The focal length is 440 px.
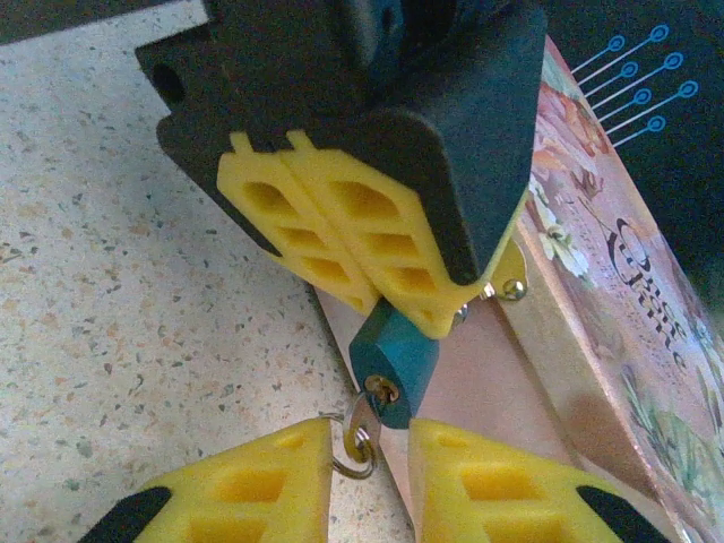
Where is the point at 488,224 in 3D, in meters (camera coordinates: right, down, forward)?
(0.020, -0.008, 0.070)

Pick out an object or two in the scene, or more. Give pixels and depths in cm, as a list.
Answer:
- key (363, 427): 9.5 cm
- padlock (393, 360): 8.9 cm

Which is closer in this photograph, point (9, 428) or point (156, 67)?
point (156, 67)

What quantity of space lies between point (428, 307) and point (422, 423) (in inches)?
0.89

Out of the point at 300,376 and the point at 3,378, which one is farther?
the point at 300,376

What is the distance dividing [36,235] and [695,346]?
0.790ft

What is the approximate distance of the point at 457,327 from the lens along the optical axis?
0.134 meters

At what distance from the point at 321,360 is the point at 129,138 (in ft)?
0.336

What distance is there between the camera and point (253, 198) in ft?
0.263

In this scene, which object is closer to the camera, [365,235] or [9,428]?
[365,235]

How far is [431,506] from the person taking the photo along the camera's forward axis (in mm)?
64

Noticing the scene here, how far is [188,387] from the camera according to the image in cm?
13.1

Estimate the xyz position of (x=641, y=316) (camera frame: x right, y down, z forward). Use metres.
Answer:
(0.097, 0.014, 0.154)

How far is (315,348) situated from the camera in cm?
16.8

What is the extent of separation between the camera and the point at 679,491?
10.9 centimetres

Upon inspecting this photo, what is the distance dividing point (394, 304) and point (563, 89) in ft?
0.613

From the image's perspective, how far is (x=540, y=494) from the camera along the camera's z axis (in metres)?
0.062

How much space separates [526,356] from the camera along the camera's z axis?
4.77 inches
